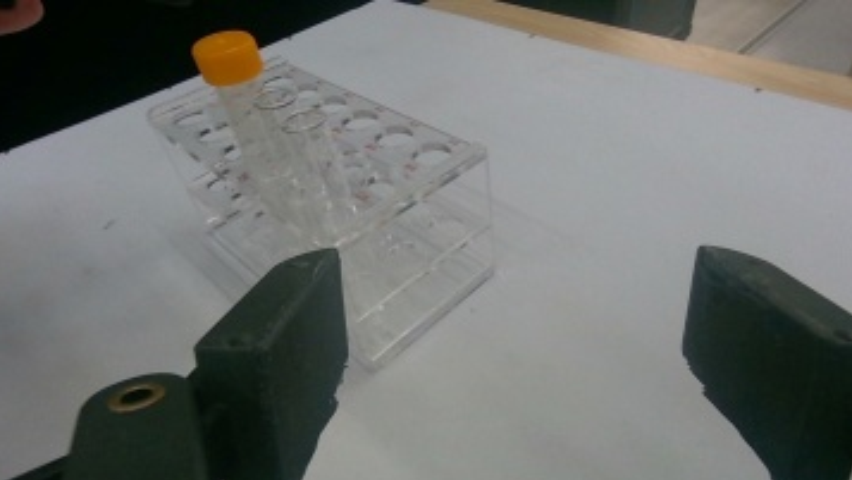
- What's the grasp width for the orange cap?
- 20 mm
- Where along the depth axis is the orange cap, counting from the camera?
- 172 mm
